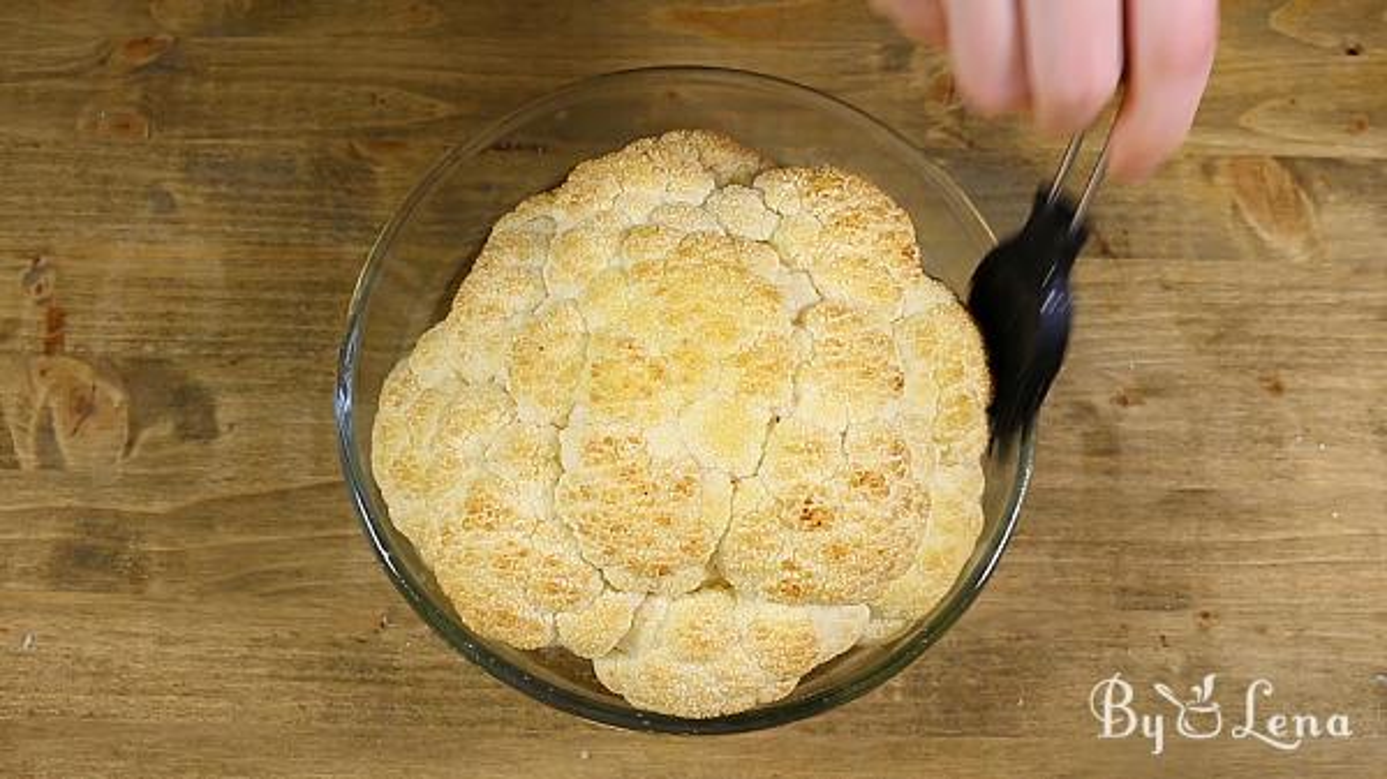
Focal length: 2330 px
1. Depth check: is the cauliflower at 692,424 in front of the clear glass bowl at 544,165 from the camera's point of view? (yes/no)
Yes.
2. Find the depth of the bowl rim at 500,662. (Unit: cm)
Around 73.3 centimetres.
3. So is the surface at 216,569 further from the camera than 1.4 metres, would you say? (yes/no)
No.
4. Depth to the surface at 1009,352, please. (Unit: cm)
I'd say 73.5 centimetres.
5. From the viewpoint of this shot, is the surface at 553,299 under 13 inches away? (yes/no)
No.
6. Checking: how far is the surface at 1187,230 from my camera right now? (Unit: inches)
Depth: 33.1 inches.
